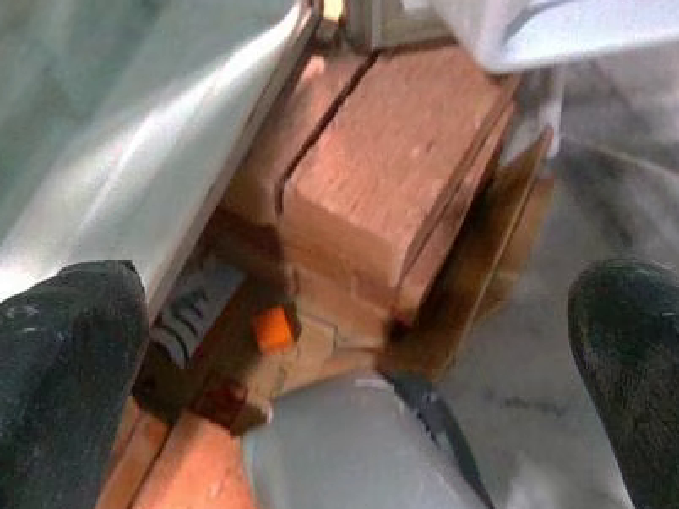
> The spot at pixel 456,137 and the spot at pixel 147,163: which is further from the camera? Answer in JSON.
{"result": "spot at pixel 456,137"}
> The bricks at 389,191 — depth, in centimetres? Roughly is fine. Answer in JSON.
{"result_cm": 45}
> Tell me the distance from the viewpoint to the spot at pixel 54,136. Measure in centimetres. Roughly is fine. Answer in JSON.
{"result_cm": 38}
> For this image, determine the depth of the spot at pixel 330,333. Measure in centimetres. Roughly is fine. Answer in JSON.
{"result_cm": 59}
> Checking: how far is the spot at pixel 39,181 from my camera right now, in centimetres? Roughly is fine. Answer in JSON.
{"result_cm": 37}
> How much distance separates the camera from the spot at pixel 613,421, in centimetres? Roughly is fine. Answer in JSON.
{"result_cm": 9}
> Would you say the spot at pixel 379,405 lies more than 30 centimetres from where the camera is? Answer in JSON.
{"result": false}
